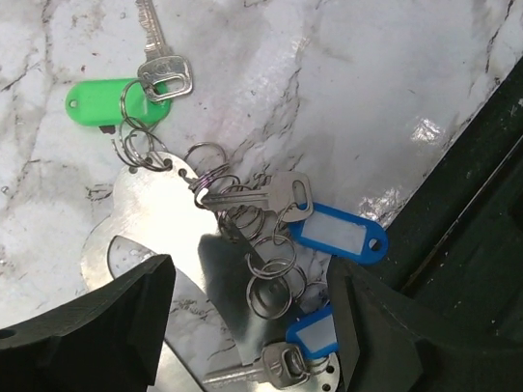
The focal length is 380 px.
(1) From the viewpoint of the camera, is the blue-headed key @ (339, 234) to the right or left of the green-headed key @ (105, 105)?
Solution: Right.
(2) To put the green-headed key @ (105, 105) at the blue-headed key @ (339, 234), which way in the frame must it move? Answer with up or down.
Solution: Down.
